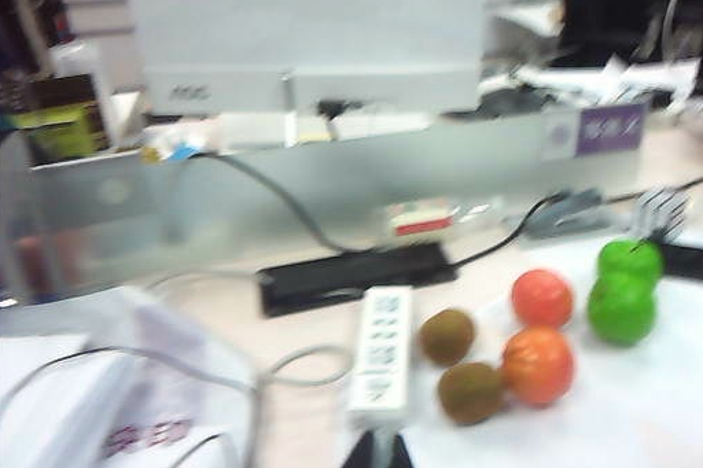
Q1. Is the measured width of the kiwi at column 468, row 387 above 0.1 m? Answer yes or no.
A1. No.

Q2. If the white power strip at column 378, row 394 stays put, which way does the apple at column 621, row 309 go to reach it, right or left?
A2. Left.

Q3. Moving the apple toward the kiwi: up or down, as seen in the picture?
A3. Down.

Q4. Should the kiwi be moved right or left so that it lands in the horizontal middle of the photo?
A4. Left.

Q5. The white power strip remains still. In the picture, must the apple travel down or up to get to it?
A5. Down.

